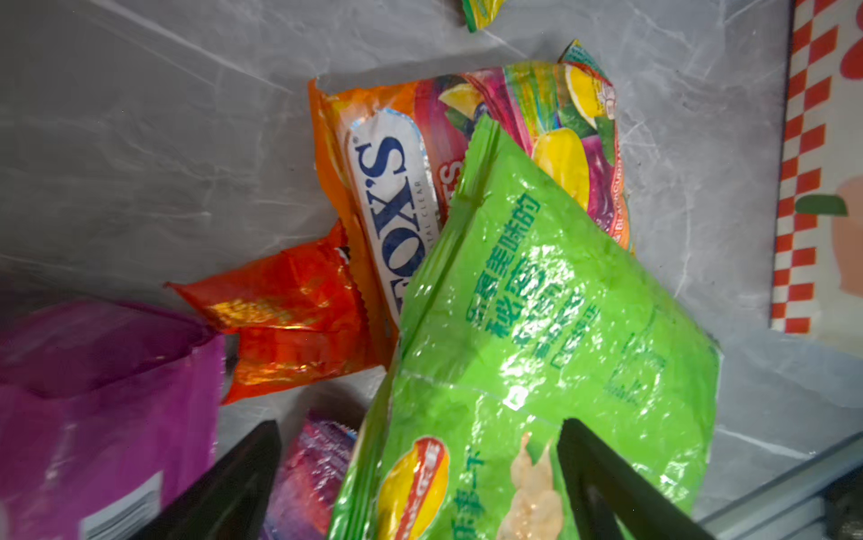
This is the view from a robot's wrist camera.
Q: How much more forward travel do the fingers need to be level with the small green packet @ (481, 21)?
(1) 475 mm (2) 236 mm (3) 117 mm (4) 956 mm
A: 3
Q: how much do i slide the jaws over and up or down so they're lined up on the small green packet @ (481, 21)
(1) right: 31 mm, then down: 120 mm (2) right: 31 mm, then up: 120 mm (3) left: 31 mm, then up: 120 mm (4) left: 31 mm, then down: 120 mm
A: 2
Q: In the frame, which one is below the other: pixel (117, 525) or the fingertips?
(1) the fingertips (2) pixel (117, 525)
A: 2
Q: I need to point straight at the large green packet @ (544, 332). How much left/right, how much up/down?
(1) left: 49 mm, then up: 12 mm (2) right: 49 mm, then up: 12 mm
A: 2
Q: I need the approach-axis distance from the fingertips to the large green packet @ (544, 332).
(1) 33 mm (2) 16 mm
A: 1
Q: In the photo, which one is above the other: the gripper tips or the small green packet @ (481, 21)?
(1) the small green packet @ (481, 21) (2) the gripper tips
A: 1
